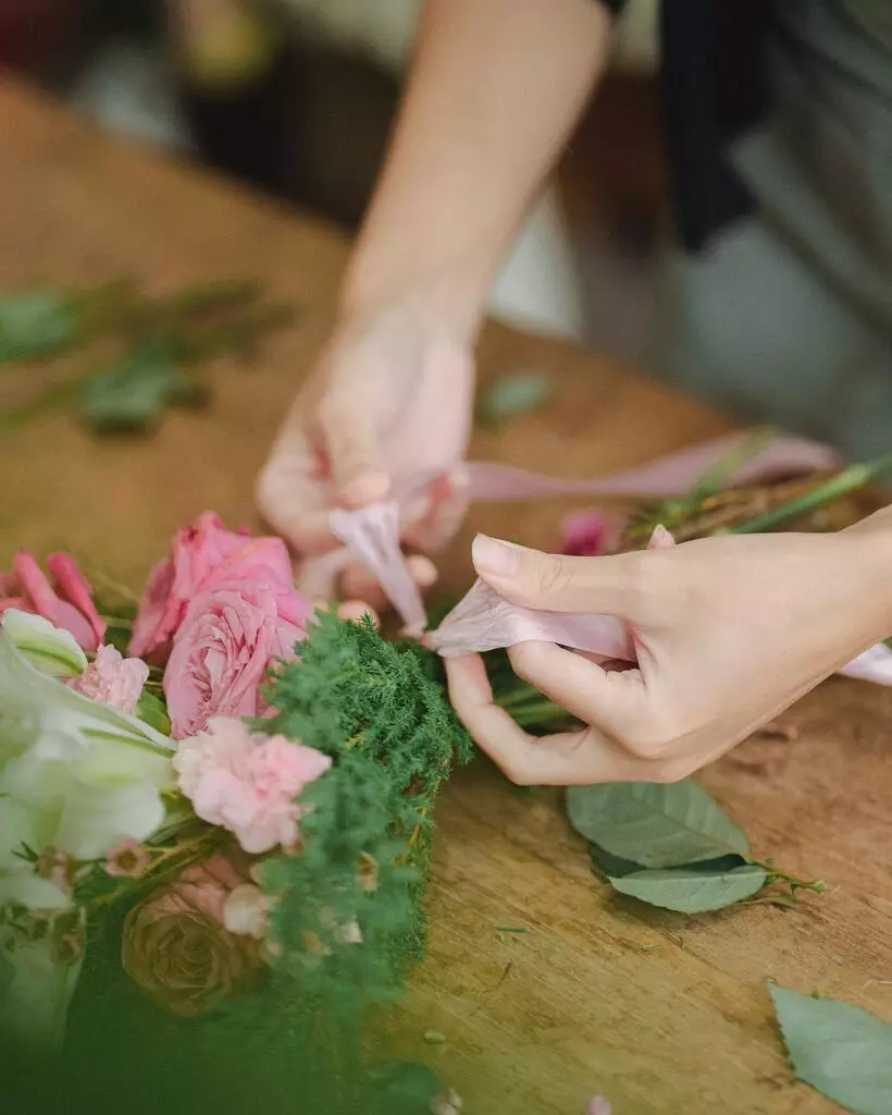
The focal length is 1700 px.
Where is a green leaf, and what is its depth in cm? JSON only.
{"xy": [654, 823], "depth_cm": 59.8}
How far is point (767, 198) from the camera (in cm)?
84.1
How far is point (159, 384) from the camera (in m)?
0.830
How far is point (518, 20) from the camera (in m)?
0.749
